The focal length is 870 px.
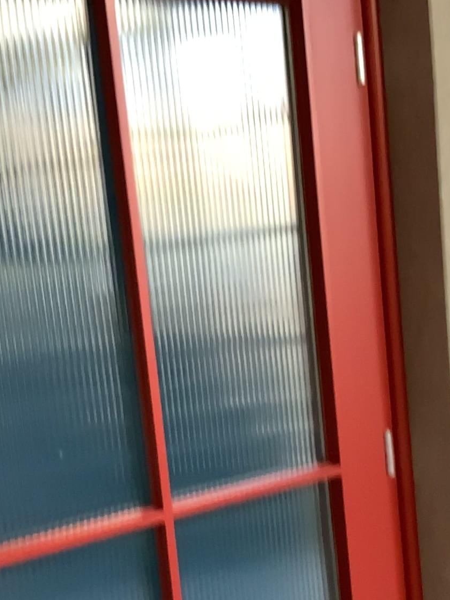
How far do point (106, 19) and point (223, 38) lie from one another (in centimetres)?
49

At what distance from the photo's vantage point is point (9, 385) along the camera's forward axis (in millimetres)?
1384

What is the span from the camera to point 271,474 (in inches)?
63.8

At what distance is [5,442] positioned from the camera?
4.53 feet

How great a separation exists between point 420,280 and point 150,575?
0.77 m

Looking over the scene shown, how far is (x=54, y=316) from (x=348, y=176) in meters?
0.65

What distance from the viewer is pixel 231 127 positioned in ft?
6.10

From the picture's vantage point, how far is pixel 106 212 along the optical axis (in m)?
1.46

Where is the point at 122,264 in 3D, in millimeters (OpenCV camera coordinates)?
(-170, -57, 1452)

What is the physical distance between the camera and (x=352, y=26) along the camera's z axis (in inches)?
68.6

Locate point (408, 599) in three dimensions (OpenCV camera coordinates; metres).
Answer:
(0.40, 0.65, 1.82)

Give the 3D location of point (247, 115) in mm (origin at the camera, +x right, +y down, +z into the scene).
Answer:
(50, -407, 1974)

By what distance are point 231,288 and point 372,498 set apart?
520mm

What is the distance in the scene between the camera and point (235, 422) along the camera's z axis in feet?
5.36

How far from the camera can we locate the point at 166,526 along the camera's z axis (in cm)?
147

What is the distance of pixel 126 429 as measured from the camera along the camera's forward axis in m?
1.47
